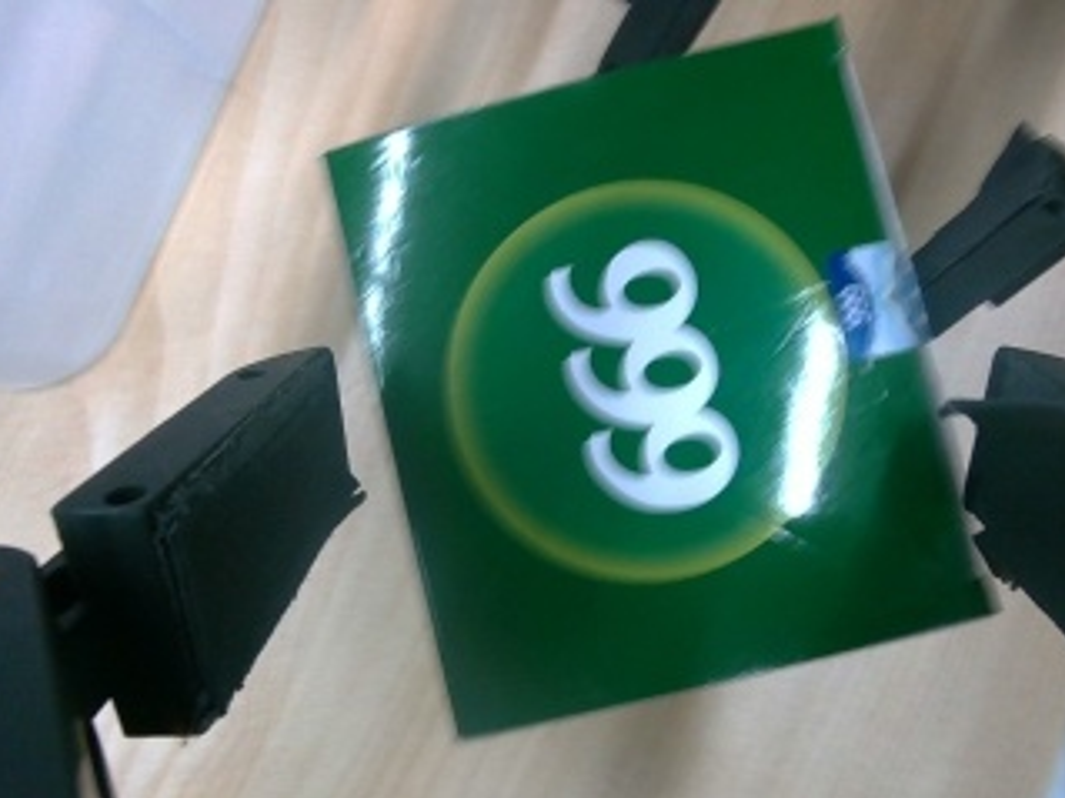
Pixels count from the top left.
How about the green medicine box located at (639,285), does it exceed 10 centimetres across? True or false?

False.

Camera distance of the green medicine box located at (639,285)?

~9.9 centimetres.

